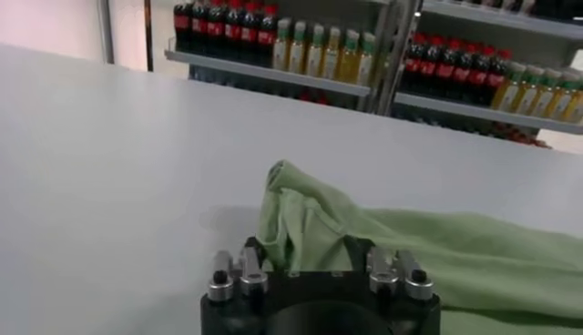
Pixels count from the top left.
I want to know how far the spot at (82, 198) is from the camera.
Roughly 24.9 centimetres.
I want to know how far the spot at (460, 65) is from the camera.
Roughly 120.5 centimetres.
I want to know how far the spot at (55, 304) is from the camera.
Roughly 17.4 centimetres.
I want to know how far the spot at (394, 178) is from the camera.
Roughly 37.1 centimetres.
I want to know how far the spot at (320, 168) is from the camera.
Roughly 36.5 centimetres.
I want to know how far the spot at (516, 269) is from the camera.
Roughly 24.4 centimetres.
